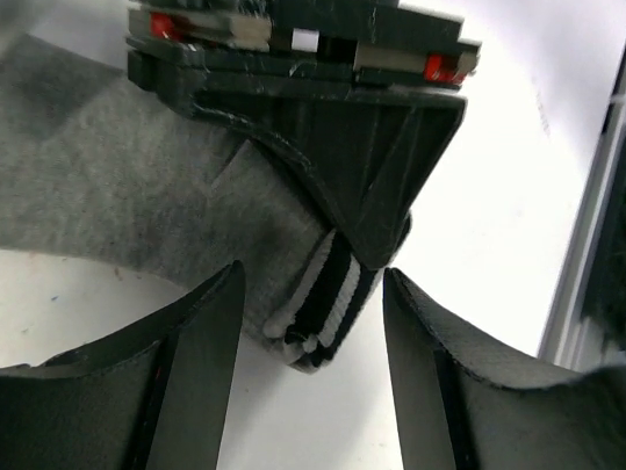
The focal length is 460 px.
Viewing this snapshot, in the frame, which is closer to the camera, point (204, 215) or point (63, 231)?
point (63, 231)

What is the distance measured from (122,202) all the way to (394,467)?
0.168 m

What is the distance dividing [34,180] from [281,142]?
94 mm

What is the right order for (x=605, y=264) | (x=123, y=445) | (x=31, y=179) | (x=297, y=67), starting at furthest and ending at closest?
1. (x=605, y=264)
2. (x=31, y=179)
3. (x=297, y=67)
4. (x=123, y=445)

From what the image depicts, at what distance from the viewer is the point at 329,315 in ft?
0.575

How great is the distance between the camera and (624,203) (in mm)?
339

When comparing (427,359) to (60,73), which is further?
(60,73)

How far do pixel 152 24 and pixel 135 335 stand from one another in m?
0.082

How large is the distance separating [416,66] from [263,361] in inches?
5.05

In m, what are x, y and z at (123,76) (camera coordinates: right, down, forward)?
(-0.075, -0.063, 0.180)

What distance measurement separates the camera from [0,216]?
0.154 m

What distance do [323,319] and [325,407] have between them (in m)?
0.051

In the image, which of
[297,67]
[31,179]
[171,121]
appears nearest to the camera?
[297,67]

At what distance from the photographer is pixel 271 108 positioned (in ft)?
0.405

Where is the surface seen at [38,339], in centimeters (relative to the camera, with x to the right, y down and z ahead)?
(-9.1, 3.5, 15.4)

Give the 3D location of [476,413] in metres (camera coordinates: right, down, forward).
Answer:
(0.020, 0.021, 0.054)

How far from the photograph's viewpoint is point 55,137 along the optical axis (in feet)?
0.541

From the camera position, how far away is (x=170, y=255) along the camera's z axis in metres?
0.179

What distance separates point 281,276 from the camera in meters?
0.196

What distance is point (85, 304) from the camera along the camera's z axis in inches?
6.38

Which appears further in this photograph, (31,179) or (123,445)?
(31,179)

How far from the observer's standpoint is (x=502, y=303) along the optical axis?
0.270 m

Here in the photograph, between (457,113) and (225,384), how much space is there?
0.116 metres
